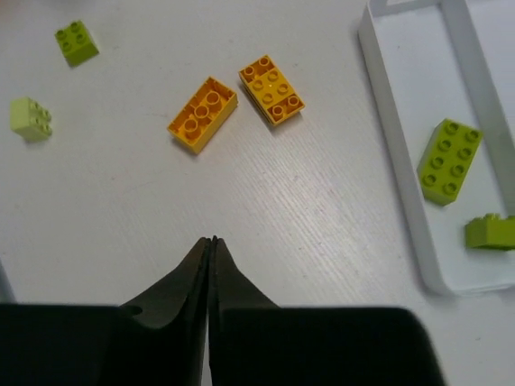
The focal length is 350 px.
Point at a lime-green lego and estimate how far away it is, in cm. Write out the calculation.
Location: (454, 143)
Endpoints: (430, 200), (462, 124)
Size in pixels = √((462 - 430)² + (200 - 124)²) = 82 px
Real size ≈ 6.7 cm
Distance = focal length × real size / size in pixels = 350 × 6.7 / 82 = 28.6 cm
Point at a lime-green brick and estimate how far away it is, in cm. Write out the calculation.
Location: (490, 231)
Endpoints: (490, 214), (490, 248)
Size in pixels = 248 - 214 = 34 px
Real size ≈ 2.5 cm
Distance = focal length × real size / size in pixels = 350 × 2.5 / 34 = 25.7 cm
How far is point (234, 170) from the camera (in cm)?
32.4
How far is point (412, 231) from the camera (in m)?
0.287
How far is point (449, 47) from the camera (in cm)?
32.0
